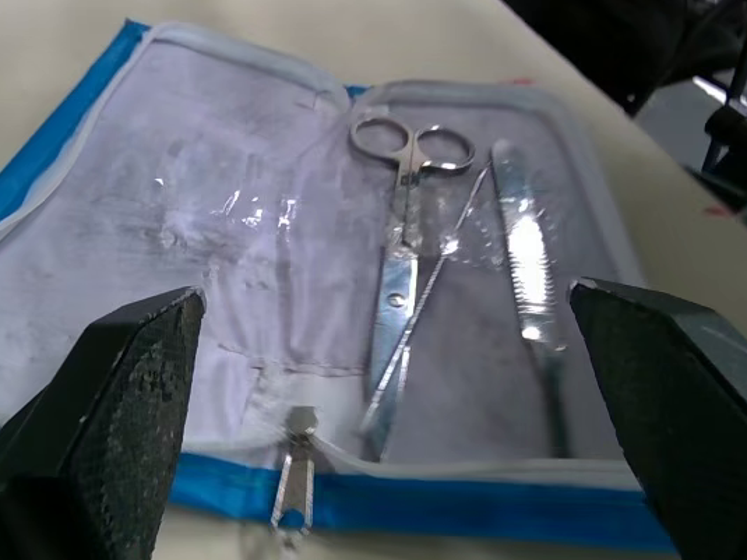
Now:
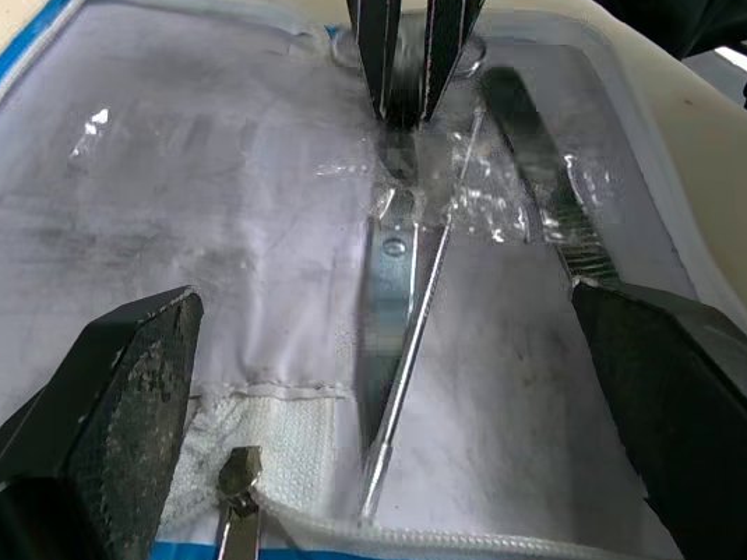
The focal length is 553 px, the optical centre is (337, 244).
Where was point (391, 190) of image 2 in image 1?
[398, 228]
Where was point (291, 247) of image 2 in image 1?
[322, 264]
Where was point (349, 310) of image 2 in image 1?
[367, 312]
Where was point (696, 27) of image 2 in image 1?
[670, 59]
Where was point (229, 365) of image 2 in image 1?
[280, 348]
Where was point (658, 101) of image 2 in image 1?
[609, 152]
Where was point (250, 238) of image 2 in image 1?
[296, 253]
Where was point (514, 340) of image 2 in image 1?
[486, 336]
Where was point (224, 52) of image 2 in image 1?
[261, 102]
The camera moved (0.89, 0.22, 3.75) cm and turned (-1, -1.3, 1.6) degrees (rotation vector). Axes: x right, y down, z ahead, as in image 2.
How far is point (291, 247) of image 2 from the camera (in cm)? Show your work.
Match in image 1: (322, 264)
Lens distortion: small
Without the rotation = (322, 264) rotated by (1, 1.3, -1.6) degrees = (335, 255)
Disparity in x = 335 - 291 = 44 px
Pixels from centre = 335 - 337 = -2 px
Depth = (focal length * move right - pixels from centre * move ahead) / disparity = (553 * 0.89 - (-2) * 3.75) / 44 = (492.17 - (-7.5)) / 44 = 499.67 / 44 = 11.4 cm
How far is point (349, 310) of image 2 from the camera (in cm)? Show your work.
Match in image 1: (367, 312)
Lens distortion: small
Without the rotation = (367, 312) rotated by (1, 1.3, -1.6) degrees = (381, 301)
Disparity in x = 381 - 349 = 32 px
Pixels from centre = 381 - 337 = 44 px
Depth = (focal length * move right - pixels from centre * move ahead) / disparity = (553 * 0.89 - 44 * 3.75) / 32 = (492.17 - 165) / 32 = 327.17 / 32 = 10.2 cm
